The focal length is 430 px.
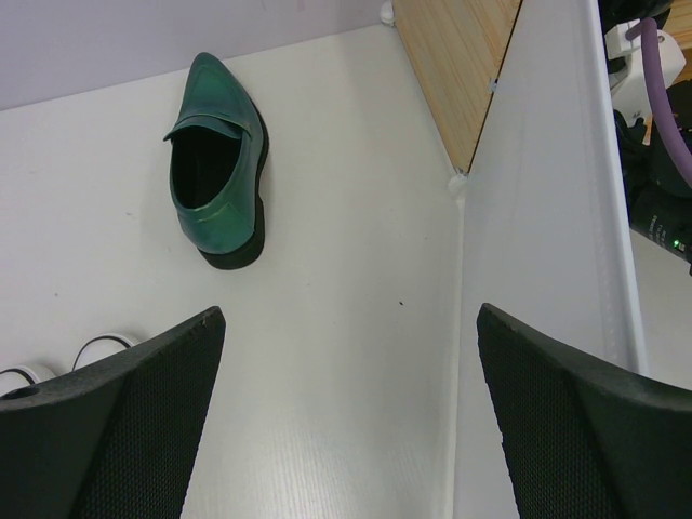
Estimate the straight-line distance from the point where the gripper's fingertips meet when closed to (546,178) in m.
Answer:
0.132

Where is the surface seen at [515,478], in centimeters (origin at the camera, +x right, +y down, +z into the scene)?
(4.4, 5.9, 11.4)

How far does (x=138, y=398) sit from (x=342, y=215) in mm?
421

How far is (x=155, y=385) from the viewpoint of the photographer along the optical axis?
0.098 metres

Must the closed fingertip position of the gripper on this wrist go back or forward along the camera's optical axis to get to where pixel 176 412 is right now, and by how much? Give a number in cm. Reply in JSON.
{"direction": "back", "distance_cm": 3.9}

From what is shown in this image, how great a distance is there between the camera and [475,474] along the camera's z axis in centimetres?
31.5

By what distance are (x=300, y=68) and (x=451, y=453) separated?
52.1 cm

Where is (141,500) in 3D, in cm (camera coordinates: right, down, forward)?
(-4.6, 5.2, 9.2)

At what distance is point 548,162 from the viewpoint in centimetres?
21.1

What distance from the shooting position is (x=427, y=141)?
0.535m

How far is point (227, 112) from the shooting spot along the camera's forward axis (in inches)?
18.94

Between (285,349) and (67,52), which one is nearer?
(285,349)

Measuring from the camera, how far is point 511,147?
0.953ft

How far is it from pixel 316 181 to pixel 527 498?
454 mm

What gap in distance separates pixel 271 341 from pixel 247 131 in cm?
23.7

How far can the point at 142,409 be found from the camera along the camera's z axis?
92mm

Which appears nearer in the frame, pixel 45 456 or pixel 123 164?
pixel 45 456

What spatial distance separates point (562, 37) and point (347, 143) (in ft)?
1.156

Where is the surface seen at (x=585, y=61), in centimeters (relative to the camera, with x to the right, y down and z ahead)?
(9.9, -8.5, 17.8)

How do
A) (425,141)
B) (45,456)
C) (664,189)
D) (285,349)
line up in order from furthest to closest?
(425,141), (285,349), (664,189), (45,456)

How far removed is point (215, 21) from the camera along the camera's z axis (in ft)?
1.823

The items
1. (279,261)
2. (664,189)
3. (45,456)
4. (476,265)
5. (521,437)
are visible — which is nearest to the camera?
(45,456)

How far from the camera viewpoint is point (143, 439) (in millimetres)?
93

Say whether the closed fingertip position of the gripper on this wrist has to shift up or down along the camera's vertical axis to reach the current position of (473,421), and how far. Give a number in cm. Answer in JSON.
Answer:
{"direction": "down", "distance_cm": 10.9}

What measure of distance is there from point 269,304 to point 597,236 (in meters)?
0.365

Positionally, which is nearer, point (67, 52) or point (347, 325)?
point (347, 325)

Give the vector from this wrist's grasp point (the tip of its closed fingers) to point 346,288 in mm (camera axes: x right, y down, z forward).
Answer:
(-5, 11, 317)
